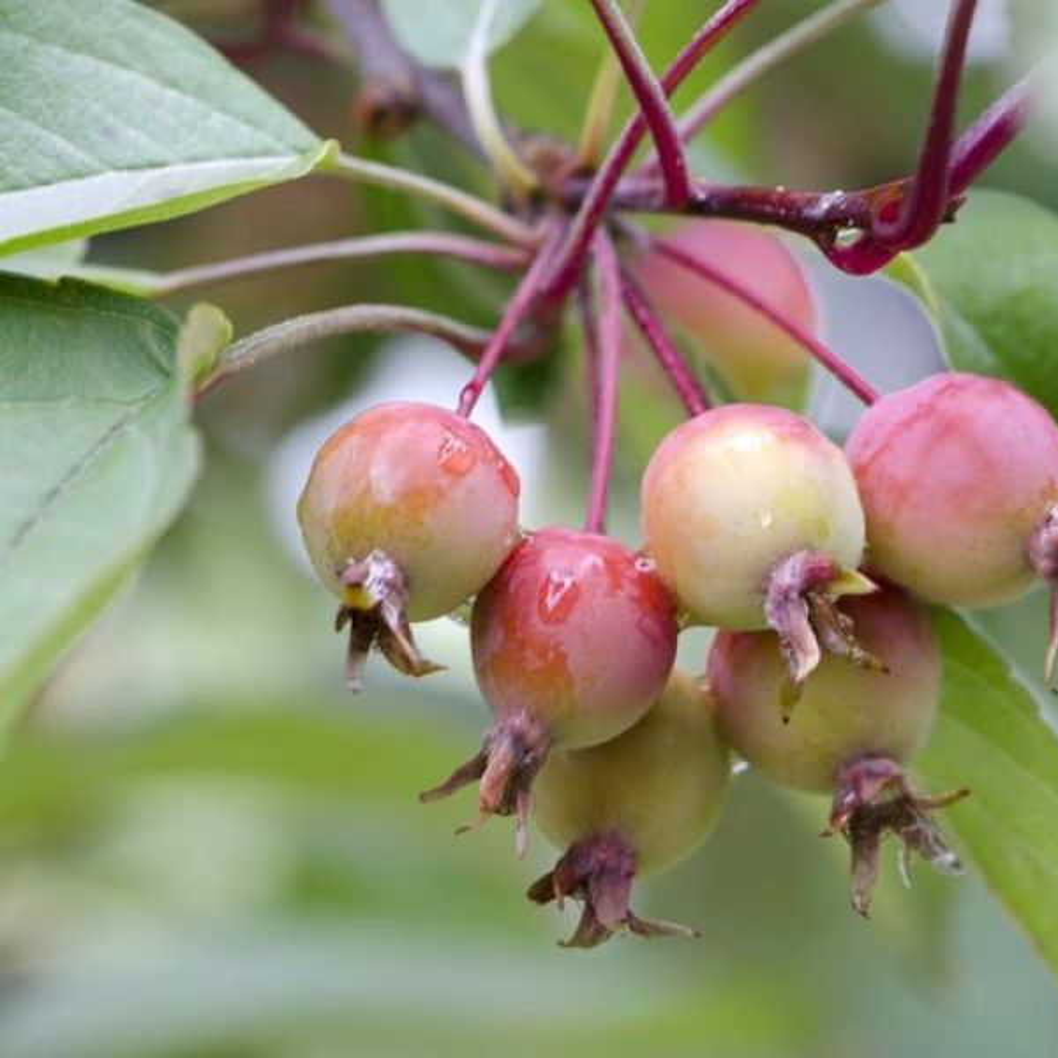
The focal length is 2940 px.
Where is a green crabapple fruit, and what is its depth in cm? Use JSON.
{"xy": [847, 730], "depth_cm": 19.3}
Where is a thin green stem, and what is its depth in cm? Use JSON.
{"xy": [339, 253], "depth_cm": 22.6}
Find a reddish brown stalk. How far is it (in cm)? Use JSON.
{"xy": [605, 379], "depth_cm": 20.9}
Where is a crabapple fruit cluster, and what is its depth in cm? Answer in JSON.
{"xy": [736, 572], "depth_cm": 18.5}
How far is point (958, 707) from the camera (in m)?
0.213
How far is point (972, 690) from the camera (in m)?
0.211
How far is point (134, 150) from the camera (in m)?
0.198
